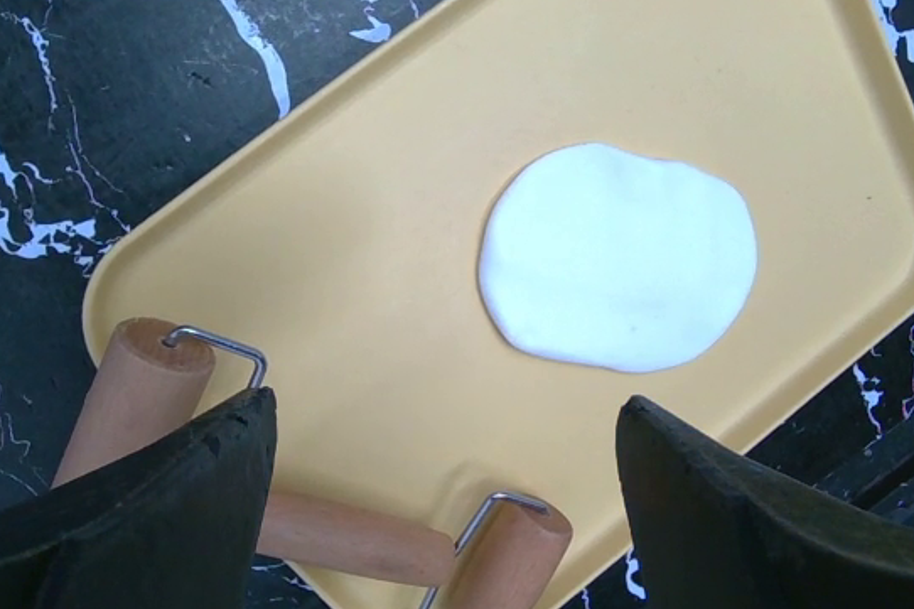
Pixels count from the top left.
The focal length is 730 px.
From the camera's viewpoint, would 'go left of the wooden roller near <321, 532>' be a good hint for finding the dough near <618, 243>?

no

Suppose the camera faces due south. Is the dough near <618, 243> on the east or west side of the wooden roller near <321, 532>?

west

If the yellow tray near <663, 34> is the target, which direction of camera turn would correct the aim, right or left?

right

